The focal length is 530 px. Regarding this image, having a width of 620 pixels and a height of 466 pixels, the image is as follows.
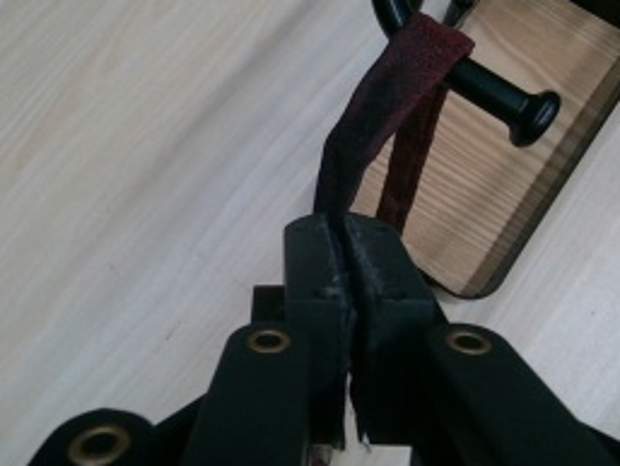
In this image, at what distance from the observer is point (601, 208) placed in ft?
0.986

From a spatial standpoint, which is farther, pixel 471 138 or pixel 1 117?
pixel 1 117

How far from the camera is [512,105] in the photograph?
0.112 metres

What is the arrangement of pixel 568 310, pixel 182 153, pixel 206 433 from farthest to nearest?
pixel 182 153 > pixel 568 310 > pixel 206 433

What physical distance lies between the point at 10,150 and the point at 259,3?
0.599 feet

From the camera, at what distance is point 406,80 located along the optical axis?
93mm

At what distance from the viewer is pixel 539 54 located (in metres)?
0.312

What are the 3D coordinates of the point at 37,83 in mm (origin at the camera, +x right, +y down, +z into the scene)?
(-175, -96, 327)

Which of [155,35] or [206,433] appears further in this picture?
[155,35]

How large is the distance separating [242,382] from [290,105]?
0.272m

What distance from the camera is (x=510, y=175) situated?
0.296 meters

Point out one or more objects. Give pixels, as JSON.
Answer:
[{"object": "bow tie strap", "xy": [382, 117]}]

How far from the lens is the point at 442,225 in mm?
290

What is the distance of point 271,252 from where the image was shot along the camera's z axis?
0.298 m

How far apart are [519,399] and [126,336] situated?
0.262 m

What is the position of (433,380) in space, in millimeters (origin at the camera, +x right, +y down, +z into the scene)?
(16, 20, 71)

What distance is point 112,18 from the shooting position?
33.6cm

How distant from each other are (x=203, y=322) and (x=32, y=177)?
14.0 cm
